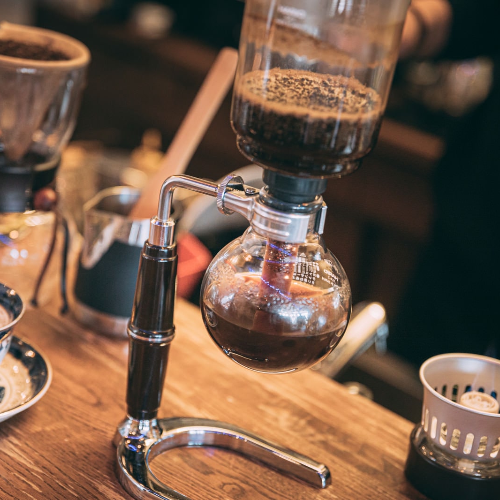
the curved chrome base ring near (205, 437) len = 13.6 cm
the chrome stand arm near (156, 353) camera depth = 69.3 cm
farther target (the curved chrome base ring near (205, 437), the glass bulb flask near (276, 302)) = the curved chrome base ring
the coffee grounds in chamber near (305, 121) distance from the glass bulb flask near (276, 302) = 11.0 cm
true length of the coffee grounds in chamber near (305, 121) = 7.9 cm
